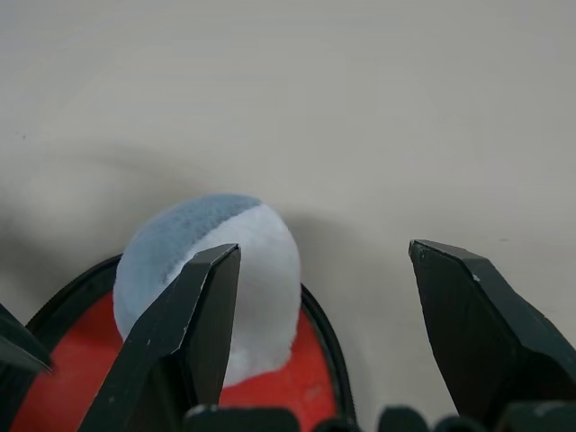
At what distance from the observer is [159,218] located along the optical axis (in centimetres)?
14.7

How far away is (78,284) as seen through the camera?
0.650ft

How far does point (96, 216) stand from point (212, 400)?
0.198 m

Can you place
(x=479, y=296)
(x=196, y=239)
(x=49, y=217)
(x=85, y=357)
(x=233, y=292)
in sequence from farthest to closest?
1. (x=49, y=217)
2. (x=85, y=357)
3. (x=196, y=239)
4. (x=233, y=292)
5. (x=479, y=296)

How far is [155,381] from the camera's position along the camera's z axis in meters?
0.058

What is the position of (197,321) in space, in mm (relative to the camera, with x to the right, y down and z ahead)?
(-16, 19, 65)

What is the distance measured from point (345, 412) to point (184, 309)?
110 mm

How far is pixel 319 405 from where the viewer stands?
0.147 m

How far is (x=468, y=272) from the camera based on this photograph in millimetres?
73

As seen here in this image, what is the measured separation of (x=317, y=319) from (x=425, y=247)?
82mm

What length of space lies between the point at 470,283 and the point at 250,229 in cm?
8.6

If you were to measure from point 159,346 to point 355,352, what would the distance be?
0.399ft

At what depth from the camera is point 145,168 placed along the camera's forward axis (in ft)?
0.813

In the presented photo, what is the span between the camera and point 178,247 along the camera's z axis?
5.15 inches

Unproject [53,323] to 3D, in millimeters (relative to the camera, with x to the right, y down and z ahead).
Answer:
(-124, 58, 189)

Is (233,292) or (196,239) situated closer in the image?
(233,292)

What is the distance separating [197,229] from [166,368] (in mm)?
80

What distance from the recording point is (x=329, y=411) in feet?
0.478

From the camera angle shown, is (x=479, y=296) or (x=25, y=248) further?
(x=25, y=248)

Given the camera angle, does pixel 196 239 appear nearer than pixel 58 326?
Yes

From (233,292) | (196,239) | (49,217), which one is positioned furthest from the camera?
(49,217)

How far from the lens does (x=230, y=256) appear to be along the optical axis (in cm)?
9.0

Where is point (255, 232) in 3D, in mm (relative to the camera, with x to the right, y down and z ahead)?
(-11, 7, 141)
